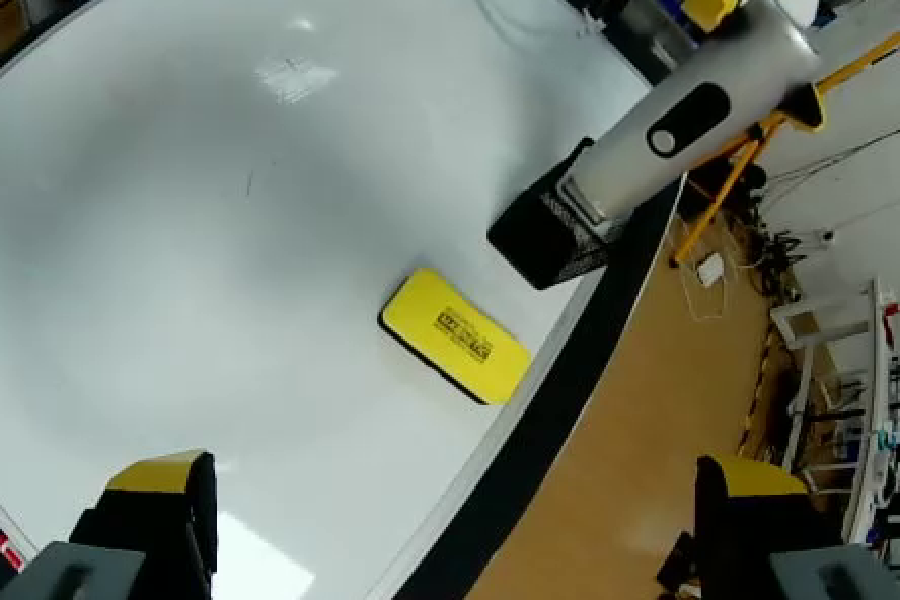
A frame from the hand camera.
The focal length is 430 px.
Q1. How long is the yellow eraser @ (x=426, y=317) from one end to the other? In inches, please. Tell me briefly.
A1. About 4.4 inches, I think.

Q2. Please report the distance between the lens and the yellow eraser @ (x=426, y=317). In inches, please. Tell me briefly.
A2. Roughly 11.6 inches.

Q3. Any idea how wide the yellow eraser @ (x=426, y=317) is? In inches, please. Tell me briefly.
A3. The yellow eraser @ (x=426, y=317): about 2.1 inches.

